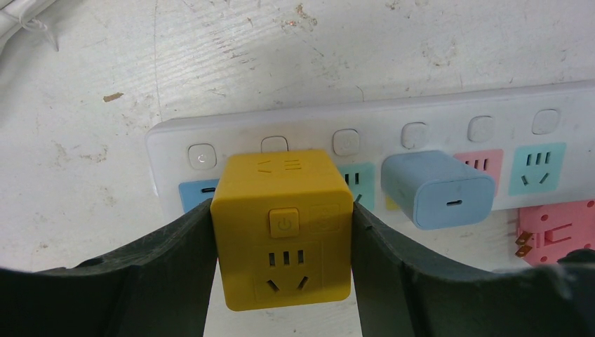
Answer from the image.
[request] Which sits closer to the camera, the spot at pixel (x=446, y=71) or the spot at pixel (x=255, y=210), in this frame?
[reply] the spot at pixel (x=255, y=210)
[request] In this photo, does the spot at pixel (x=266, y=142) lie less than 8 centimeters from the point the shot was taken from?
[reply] no
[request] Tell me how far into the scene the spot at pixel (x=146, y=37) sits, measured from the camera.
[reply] about 17.7 centimeters
